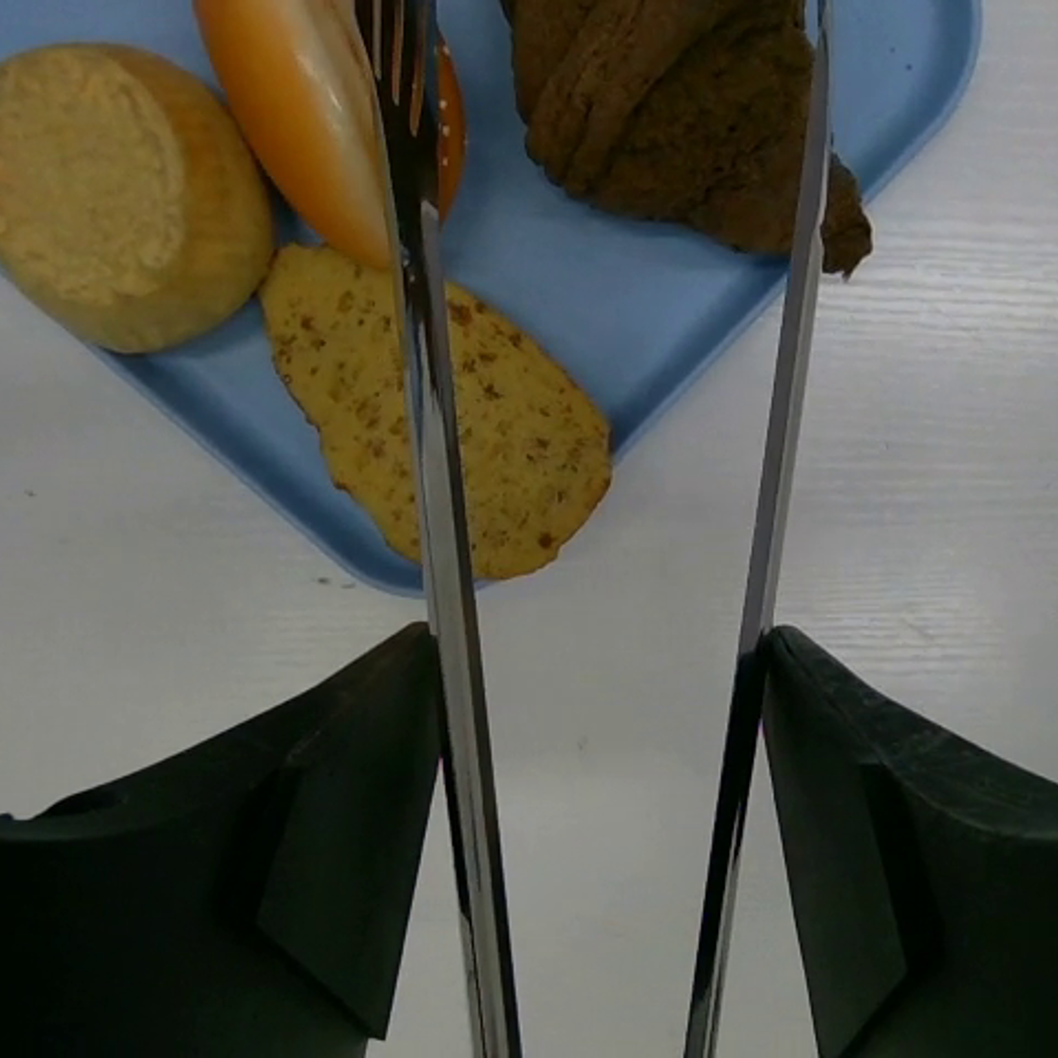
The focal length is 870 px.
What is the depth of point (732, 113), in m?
0.18
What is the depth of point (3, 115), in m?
0.18
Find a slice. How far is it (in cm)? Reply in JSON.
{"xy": [111, 177], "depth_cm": 18.3}
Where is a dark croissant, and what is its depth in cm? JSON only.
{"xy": [664, 109], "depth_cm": 17.8}
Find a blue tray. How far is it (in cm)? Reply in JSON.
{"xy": [635, 307], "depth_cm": 22.9}
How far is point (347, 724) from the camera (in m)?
0.10
